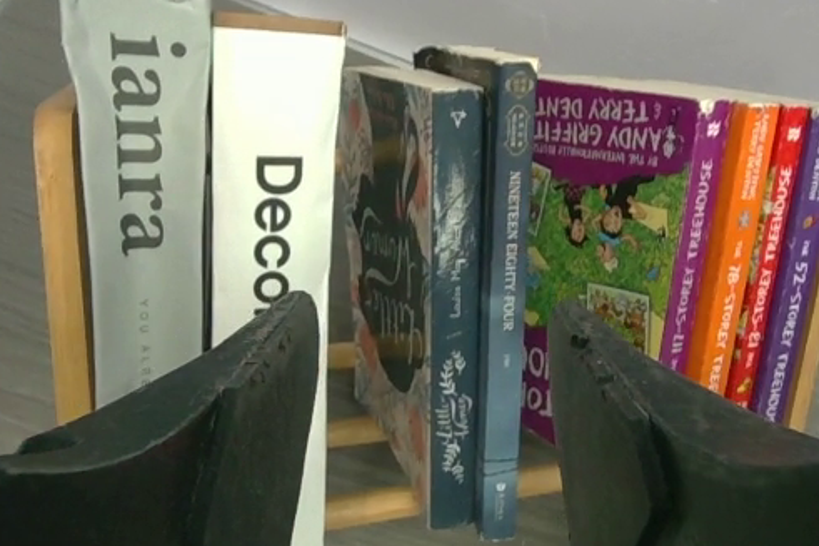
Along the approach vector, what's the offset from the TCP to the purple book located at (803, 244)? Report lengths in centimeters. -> about 13.4 cm
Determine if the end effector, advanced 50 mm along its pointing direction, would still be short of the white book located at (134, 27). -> yes
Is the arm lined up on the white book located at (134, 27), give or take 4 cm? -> no
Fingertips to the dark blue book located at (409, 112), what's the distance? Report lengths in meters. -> about 0.161 m
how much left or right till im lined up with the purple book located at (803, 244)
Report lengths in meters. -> right 0.178 m
